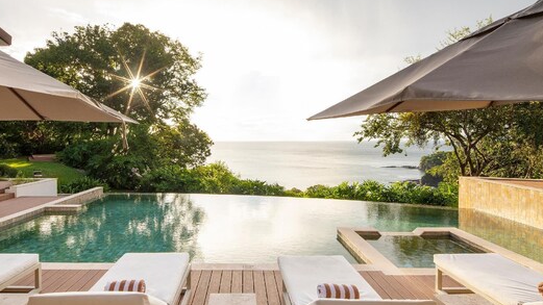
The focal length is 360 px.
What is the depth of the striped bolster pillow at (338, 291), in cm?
293.4
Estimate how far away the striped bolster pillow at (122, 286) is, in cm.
297.1
